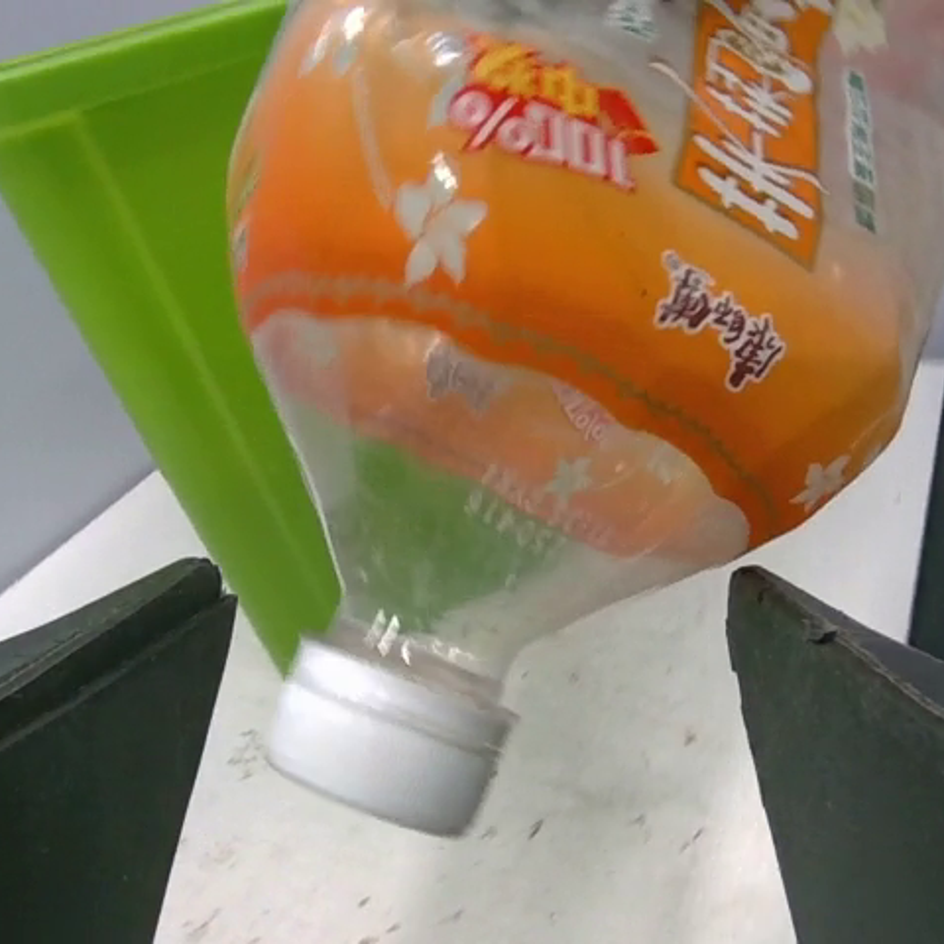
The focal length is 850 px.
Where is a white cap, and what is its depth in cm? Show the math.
Pixel: (386, 742)
Edges: (361, 809), (408, 676)
Span in the image = sqrt((408 - 361)^2 + (809 - 676)^2) = 141 px
Real span ≈ 1.6 cm
Depth = focal length * real span / span in the image = 850 * 1.6 / 141 = 9.6 cm
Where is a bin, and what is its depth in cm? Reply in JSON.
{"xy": [85, 128], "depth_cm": 34.6}
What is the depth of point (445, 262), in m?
0.092
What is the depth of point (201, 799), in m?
0.497
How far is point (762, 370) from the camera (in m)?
0.102
